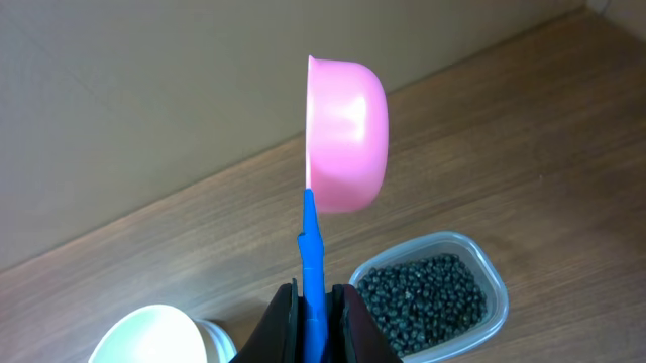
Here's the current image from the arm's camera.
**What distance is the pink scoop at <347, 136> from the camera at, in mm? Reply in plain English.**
In this image, the depth of the pink scoop at <347, 136> is roughly 133 millimetres.

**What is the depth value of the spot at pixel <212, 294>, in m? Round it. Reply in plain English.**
From the lens, the spot at pixel <212, 294> is about 0.50 metres away.

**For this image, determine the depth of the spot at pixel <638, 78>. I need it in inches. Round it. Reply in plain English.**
Seen from the camera, the spot at pixel <638, 78> lies at a depth of 19 inches.

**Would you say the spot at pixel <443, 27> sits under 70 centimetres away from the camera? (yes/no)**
Yes.

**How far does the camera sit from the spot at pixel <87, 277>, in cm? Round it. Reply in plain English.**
The spot at pixel <87, 277> appears at a camera distance of 59 centimetres.

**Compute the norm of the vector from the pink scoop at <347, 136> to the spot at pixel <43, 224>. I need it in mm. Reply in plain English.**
The estimated distance from the spot at pixel <43, 224> to the pink scoop at <347, 136> is 702 millimetres.

